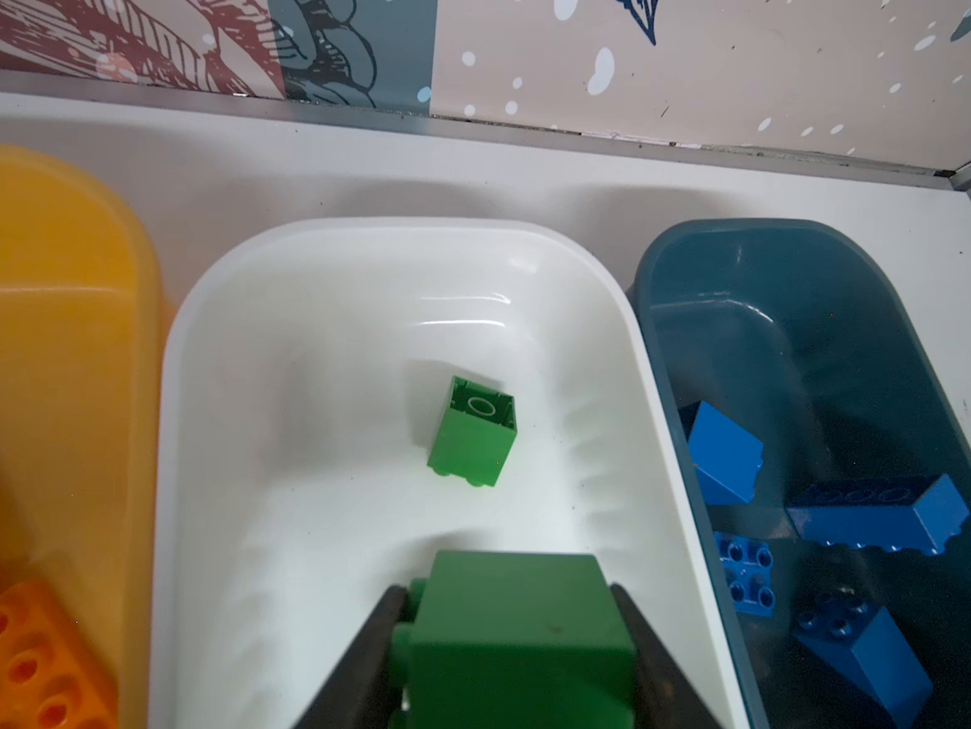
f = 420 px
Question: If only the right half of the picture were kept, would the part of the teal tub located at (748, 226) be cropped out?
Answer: no

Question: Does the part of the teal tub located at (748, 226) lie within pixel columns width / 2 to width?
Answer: yes

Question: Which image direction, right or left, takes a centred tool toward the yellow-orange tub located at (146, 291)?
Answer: left

